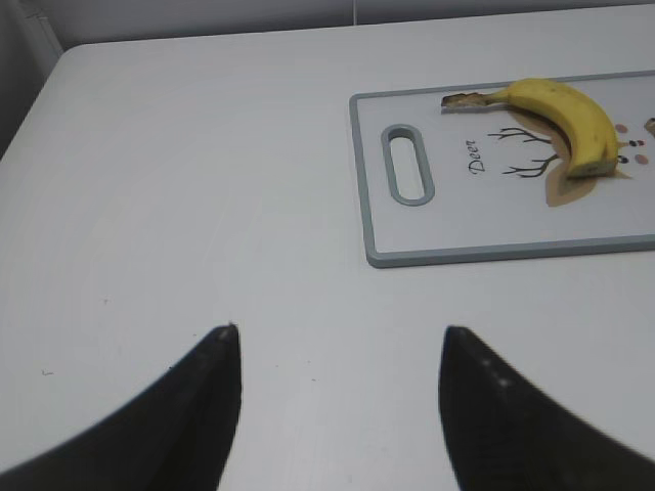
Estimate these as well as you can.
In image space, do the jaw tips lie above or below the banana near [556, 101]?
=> below
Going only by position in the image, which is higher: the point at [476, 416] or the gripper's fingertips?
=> the gripper's fingertips
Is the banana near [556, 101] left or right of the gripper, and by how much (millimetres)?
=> right: 208 mm
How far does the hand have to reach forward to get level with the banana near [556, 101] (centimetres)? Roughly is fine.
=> about 39 cm
